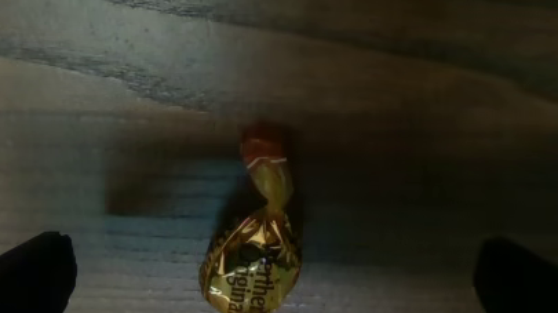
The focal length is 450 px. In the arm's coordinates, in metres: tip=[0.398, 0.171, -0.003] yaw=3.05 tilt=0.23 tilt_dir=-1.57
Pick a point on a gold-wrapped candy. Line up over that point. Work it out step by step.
Gold-wrapped candy: pixel (252, 257)
Where the gripper would land: (279, 236)
Offset right in the image ≈ -0.005 m
Offset up in the image ≈ -0.002 m
Image right, in the arm's axes = (cos(yaw), sin(yaw)) = (cos(3.05), sin(3.05)) = (-0.996, 0.091)
Image up, in the arm's axes = (-sin(yaw), cos(yaw)) = (-0.091, -0.996)
Move = offset right · image right + offset up · image up = -0.005 · (-0.996, 0.091) + (-0.002) · (-0.091, -0.996) = (0.005, 0.002) m
Goal = tip + move = (0.398, 0.171) + (0.005, 0.002) = (0.403, 0.173) m
Distance to move = √(0.005² + 0.002²) = 0.005 m
Lined up to begin with (within 0.02 m)? 0.005 < 0.02, so yes
